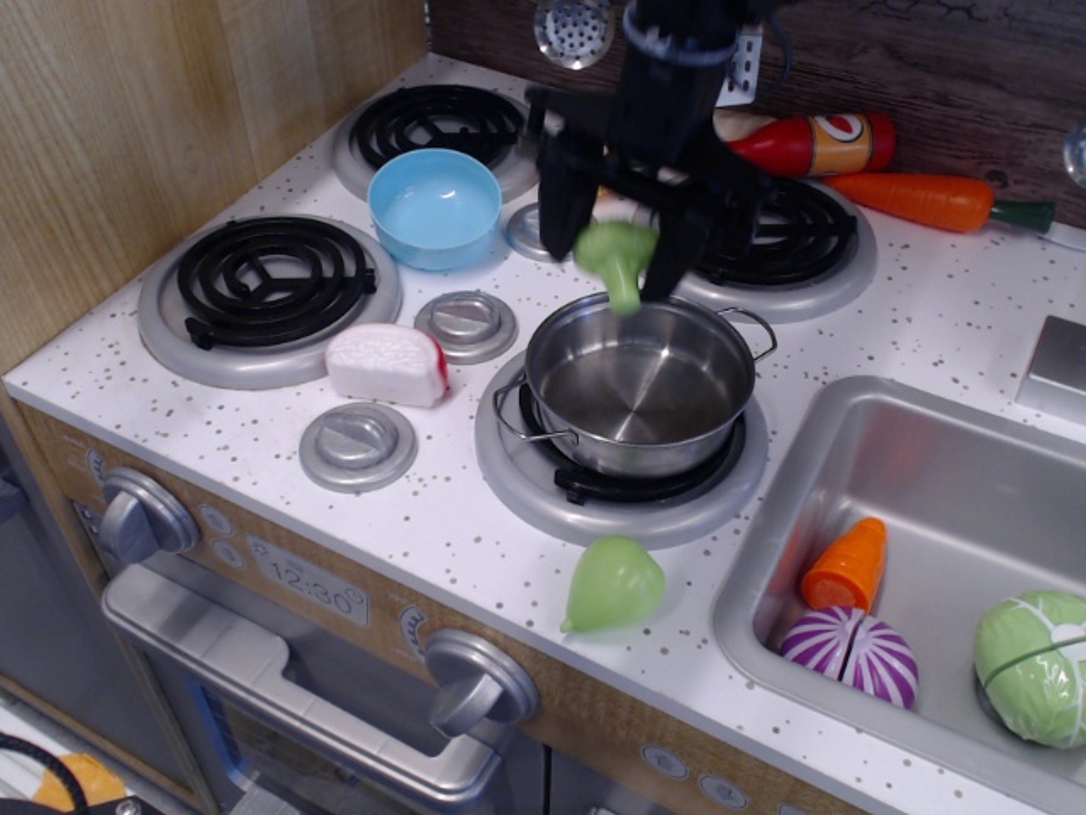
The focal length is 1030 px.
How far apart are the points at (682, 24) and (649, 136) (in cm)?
4.5
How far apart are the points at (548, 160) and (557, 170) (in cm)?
0.5
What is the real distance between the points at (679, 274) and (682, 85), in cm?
7.7
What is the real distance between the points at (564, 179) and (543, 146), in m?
0.017
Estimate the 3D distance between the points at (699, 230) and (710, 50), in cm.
6.7
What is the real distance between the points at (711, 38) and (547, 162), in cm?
8.2
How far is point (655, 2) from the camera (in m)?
0.339
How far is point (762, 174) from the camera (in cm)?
38.1
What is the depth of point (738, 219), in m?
0.390
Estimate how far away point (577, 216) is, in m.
0.426
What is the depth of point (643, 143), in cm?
37.4
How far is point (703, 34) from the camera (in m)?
0.336
